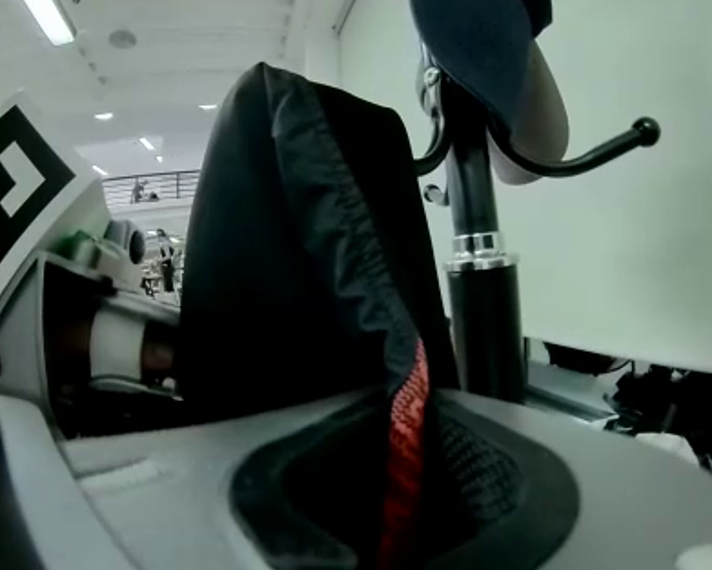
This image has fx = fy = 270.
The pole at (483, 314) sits 6 inches from the camera.
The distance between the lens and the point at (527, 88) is 5 inches.
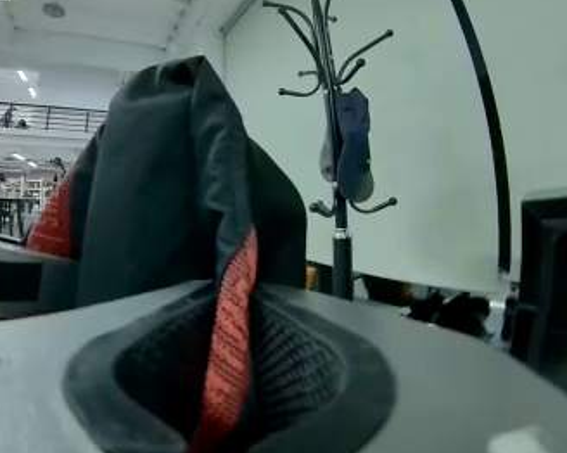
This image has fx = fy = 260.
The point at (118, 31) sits 76 inches from the camera.
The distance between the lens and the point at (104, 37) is 77 inches.
